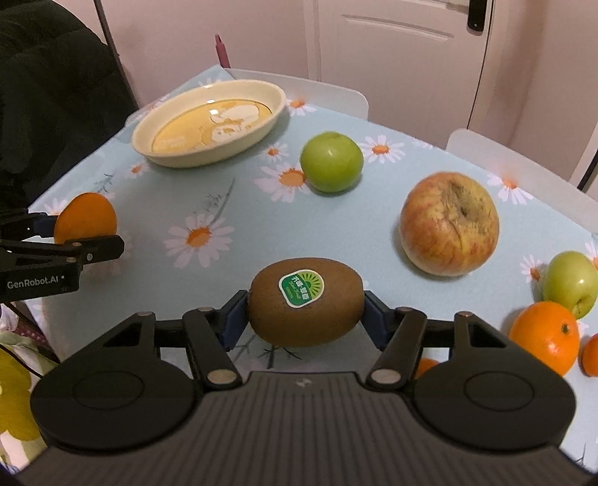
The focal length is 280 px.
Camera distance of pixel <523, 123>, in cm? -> About 73.2 cm from the camera.
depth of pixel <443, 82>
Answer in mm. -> 916 mm or so.
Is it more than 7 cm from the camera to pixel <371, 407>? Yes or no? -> no
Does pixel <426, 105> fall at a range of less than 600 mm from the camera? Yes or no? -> no
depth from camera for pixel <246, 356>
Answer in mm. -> Its depth is about 159 mm.
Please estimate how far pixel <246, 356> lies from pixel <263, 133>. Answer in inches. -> Looks like 8.8 in.
